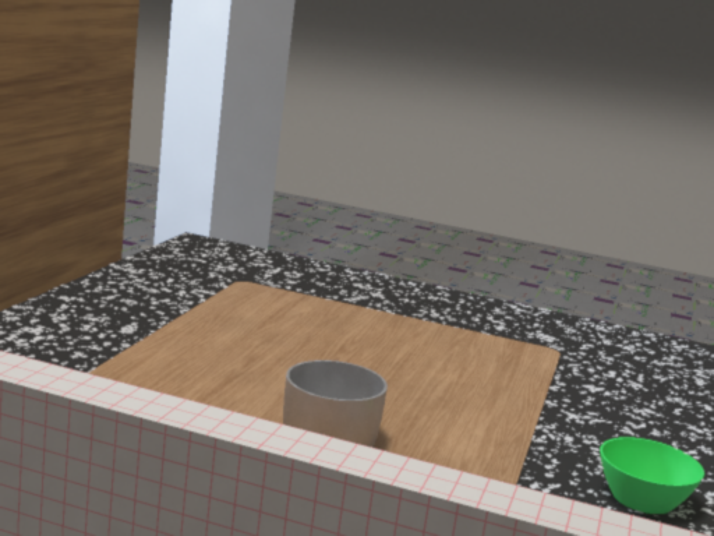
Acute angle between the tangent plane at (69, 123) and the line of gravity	0°
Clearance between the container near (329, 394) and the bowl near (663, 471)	0.185 m
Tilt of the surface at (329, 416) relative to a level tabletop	89°
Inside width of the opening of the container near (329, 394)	0.082 m
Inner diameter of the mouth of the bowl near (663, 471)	0.081 m
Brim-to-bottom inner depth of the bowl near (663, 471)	0.032 m
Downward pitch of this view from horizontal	16°
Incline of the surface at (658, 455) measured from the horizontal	69°
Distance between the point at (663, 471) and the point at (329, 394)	0.297 m
